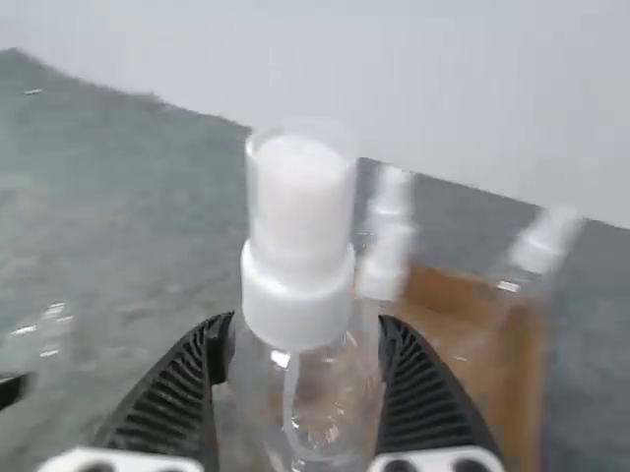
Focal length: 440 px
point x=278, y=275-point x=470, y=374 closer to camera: Point x=278, y=275
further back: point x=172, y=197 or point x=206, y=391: Point x=172, y=197
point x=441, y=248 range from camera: 41.3 cm
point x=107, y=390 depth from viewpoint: 30.7 cm
